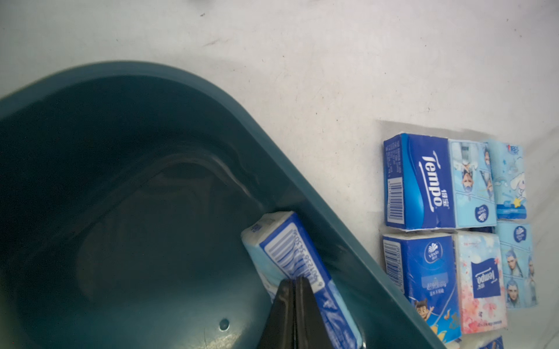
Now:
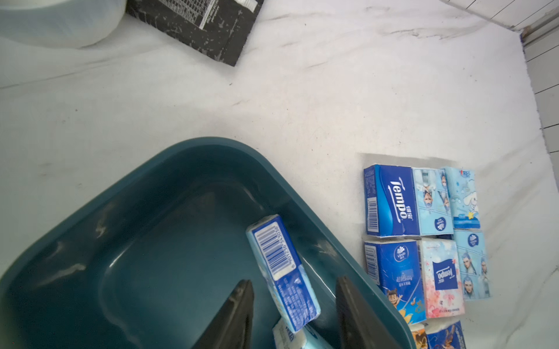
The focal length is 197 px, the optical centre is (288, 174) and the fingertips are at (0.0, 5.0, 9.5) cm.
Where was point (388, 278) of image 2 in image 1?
[416, 285]
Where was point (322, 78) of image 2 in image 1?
[332, 17]
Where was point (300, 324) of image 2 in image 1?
out of view
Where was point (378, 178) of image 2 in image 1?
[406, 151]
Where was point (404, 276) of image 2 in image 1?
[436, 282]
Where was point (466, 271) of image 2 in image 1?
[511, 273]
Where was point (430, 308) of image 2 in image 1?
[466, 321]
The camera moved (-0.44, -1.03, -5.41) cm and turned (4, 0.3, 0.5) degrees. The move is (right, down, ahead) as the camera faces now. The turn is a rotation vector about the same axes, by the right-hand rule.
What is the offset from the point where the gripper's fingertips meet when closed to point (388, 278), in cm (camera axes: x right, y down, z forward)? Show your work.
In image 1: (416, 285)
Lens distortion: small
Without the rotation = (416, 285) rotated by (-4, -0.3, -0.5) degrees = (421, 302)
Shift in x = 421 - 388 = 33 px
Pixels from centre = 421 - 288 = 133 px
Depth = (focal length · move right - pixels from centre · move ahead) / shift = (197 · (-0.44) - 133 · (-5.41)) / 33 = (-86.68 - (-719.53)) / 33 = 632.85 / 33 = 19.2 cm
Right of the camera ≈ 9.7 cm
Down from the camera ≈ 9.5 cm
Offset = (right, down, depth) - fingertips = (9.7, 9.5, 19.2) - (0.0, 5.0, 9.5) = (9.7, 4.5, 9.7) cm
Between the fingers? no
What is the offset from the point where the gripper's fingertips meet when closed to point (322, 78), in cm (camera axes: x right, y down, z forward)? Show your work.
In image 1: (332, 17)
Lens distortion: small
Without the rotation = (332, 17) rotated by (-4, -0.3, -0.5) degrees = (327, 38)
Shift in y = 38 - 78 = -40 px
Pixels from centre = 38 - 174 = -136 px
Depth = (focal length · move down - pixels from centre · move ahead) / shift = (197 · (-1.03) - (-136) · (-5.41)) / (-40) = (-202.91 - 735.76) / (-40) = -938.67 / (-40) = 23.5 cm
Right of the camera ≈ 4.0 cm
Down from the camera ≈ -10.8 cm
Offset = (right, down, depth) - fingertips = (4.0, -10.8, 23.5) - (0.0, 5.0, 9.5) = (4.0, -15.8, 14.0) cm
Between the fingers? no
